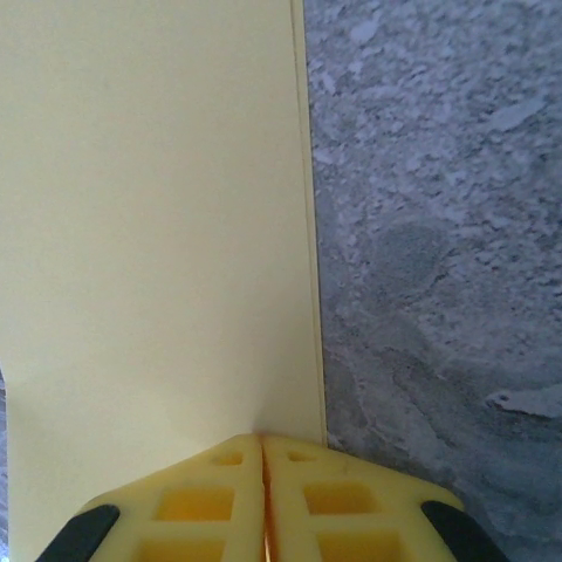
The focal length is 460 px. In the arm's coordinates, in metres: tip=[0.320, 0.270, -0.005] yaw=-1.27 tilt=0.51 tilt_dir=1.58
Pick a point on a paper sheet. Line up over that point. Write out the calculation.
Paper sheet: at (122, 141)
Where the gripper would land: (273, 454)
Gap right in the image ~ -0.029 m
Gap up in the image ~ 0.062 m
Image right, in the arm's axes = (cos(yaw), sin(yaw)) = (cos(-1.27), sin(-1.27)) = (0.296, -0.955)
Image up, in the arm's axes = (-sin(yaw), cos(yaw)) = (0.955, 0.296)
Move = gap right * image right + gap up * image up = -0.029 * (0.296, -0.955) + 0.062 * (0.955, 0.296) = (0.051, 0.046) m
New position = tip + move = (0.320, 0.270) + (0.051, 0.046) = (0.371, 0.316) m
Distance to move = sqrt(0.051**2 + 0.046**2) = 0.069 m
Lined up to begin with (within 0.02 m)? 0.069 >= 0.02, so no
